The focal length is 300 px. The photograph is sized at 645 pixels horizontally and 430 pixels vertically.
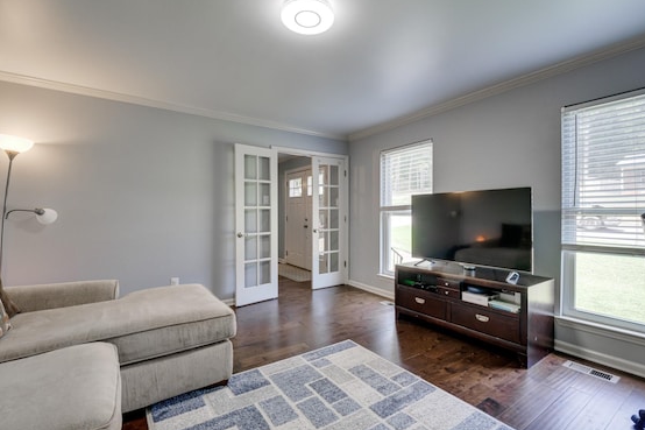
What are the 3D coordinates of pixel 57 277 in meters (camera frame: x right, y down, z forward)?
(-2.52, 0.60, 2.97)

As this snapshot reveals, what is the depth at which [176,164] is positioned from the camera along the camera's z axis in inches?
139

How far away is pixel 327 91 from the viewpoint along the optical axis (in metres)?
3.05

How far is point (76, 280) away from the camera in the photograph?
303 centimetres

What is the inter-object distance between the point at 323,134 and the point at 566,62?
2972 mm

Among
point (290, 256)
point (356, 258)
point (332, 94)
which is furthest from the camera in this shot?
point (290, 256)

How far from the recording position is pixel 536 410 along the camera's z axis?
1.72 meters

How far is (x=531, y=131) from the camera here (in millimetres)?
2630

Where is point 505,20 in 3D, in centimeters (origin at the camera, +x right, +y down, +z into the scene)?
(117, -124, 188)

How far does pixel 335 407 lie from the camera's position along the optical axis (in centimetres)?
178

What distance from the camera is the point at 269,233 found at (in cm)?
414

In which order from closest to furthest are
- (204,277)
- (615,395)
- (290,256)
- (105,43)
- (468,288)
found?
(615,395) → (105,43) → (468,288) → (204,277) → (290,256)

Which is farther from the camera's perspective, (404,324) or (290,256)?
(290,256)

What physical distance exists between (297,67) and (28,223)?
111 inches

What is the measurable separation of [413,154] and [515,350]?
2.43m

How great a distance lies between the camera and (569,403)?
1.78 metres

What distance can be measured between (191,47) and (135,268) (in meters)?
2.32

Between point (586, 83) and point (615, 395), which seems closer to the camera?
point (615, 395)

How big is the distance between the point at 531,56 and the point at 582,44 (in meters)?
0.31

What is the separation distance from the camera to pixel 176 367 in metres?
1.85

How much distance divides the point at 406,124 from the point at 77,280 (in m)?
4.00

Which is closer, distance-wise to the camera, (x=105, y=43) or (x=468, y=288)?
(x=105, y=43)

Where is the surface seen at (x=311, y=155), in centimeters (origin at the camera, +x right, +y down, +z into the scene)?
(-16, -88, 447)
